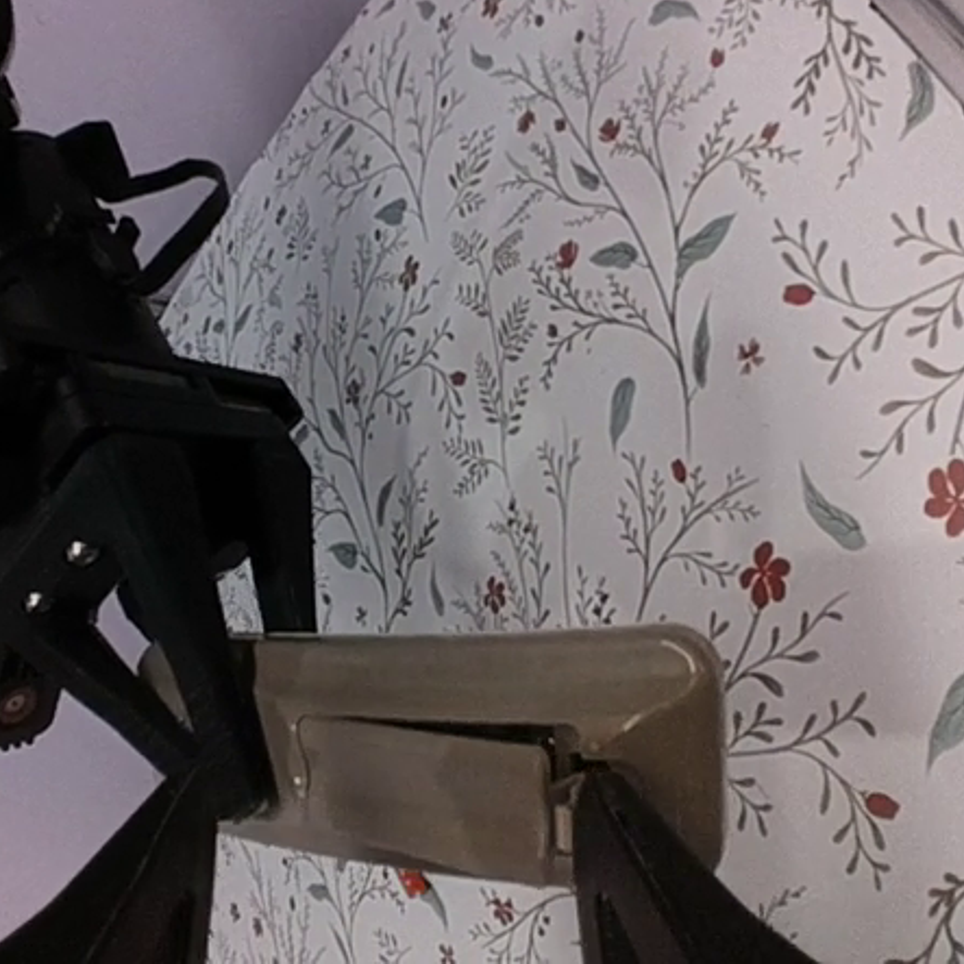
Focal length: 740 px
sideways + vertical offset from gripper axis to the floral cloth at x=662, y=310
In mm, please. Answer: Go 95 millimetres right and 21 millimetres up.
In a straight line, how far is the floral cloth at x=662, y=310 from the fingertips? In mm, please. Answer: I'd put it at 208 millimetres.
